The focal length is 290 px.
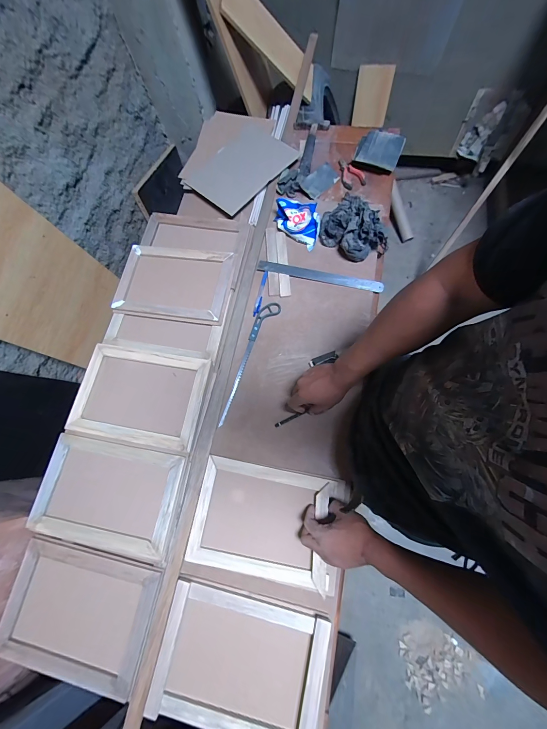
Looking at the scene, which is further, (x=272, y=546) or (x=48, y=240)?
(x=48, y=240)

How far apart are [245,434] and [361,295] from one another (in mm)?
449

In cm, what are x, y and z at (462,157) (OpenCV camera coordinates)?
(105.1, -115.3, 159.4)

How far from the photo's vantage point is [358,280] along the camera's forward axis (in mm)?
741

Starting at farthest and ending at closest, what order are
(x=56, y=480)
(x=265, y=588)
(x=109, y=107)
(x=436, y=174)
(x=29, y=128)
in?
(x=436, y=174)
(x=109, y=107)
(x=29, y=128)
(x=56, y=480)
(x=265, y=588)

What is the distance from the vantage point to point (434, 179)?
68.07 inches

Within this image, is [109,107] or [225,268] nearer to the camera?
[225,268]

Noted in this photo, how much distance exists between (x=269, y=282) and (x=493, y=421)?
59.6 cm

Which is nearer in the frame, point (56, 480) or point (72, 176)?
point (56, 480)

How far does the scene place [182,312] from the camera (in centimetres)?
72.4

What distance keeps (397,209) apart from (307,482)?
65.81 inches

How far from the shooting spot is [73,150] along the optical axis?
824mm

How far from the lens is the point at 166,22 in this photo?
2.794 feet

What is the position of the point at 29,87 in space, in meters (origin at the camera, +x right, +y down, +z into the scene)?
(-0.589, -0.669, 0.691)

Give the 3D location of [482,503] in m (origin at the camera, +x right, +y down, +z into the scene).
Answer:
(0.183, 0.122, 0.251)

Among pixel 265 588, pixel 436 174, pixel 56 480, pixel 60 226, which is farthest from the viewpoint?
pixel 436 174

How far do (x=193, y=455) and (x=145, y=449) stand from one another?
0.102 m

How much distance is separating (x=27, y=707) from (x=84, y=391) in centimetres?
61.9

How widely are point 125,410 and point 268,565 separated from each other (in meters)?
0.448

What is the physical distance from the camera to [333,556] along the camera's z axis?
498 mm

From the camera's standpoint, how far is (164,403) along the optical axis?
65.8cm

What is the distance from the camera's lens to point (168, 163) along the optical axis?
122.2 centimetres

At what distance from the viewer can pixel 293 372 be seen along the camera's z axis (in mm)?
684
